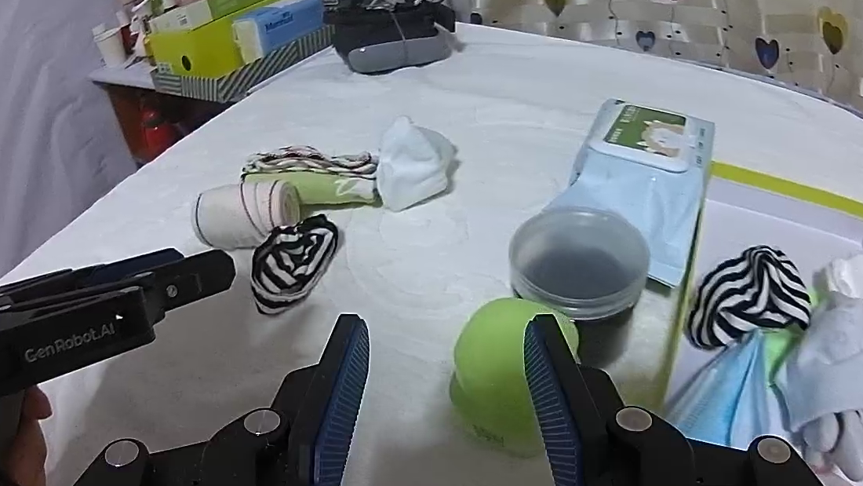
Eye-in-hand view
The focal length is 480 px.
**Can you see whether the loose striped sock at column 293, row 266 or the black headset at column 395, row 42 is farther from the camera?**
the black headset

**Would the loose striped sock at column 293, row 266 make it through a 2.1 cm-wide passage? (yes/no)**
no

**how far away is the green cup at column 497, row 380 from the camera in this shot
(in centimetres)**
around 17.6 cm

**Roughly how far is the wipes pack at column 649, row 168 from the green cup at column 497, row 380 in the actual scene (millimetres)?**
around 158 mm

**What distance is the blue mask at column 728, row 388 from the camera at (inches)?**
around 7.1 in

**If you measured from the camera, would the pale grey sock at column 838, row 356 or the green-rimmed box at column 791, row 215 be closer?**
the pale grey sock

